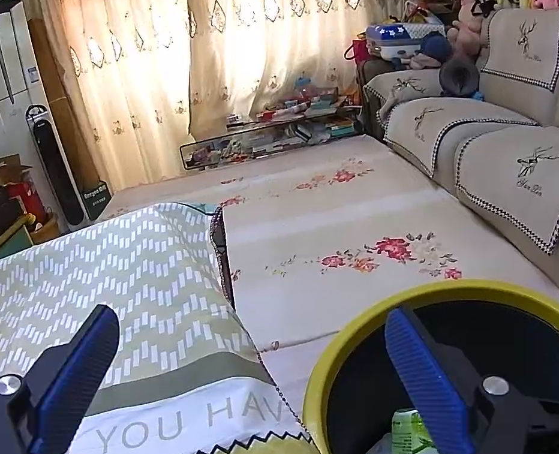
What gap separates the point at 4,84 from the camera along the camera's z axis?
72.35 inches

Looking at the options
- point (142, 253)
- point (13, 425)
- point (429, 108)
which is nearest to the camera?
point (13, 425)

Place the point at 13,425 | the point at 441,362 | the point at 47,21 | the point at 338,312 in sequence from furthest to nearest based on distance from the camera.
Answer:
1. the point at 47,21
2. the point at 338,312
3. the point at 441,362
4. the point at 13,425

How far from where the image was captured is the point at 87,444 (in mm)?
168

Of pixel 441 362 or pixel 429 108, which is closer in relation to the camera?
pixel 441 362

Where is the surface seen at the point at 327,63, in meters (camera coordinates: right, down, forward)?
(0.380, -1.224, 2.585)

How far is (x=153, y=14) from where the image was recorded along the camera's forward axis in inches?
88.97

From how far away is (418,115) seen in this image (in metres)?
1.601

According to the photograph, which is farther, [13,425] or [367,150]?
[367,150]

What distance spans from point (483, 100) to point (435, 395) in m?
2.128

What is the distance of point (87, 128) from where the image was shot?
2532 mm

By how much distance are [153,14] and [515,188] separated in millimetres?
2535

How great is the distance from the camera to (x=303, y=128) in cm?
244.4

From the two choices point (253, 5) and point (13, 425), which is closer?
point (13, 425)

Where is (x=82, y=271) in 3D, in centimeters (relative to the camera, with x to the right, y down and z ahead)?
(-20.0, 4.8, 33.7)

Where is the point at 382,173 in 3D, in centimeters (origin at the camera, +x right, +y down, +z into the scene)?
(51.1, -26.0, 176.8)

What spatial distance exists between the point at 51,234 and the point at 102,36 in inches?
59.15

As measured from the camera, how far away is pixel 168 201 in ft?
6.807

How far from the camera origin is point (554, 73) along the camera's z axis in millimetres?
1188

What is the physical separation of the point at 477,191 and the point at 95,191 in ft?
8.057

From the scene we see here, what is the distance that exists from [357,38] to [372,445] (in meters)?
2.757

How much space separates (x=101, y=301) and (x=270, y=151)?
221.1 cm

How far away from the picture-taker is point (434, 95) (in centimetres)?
184.3
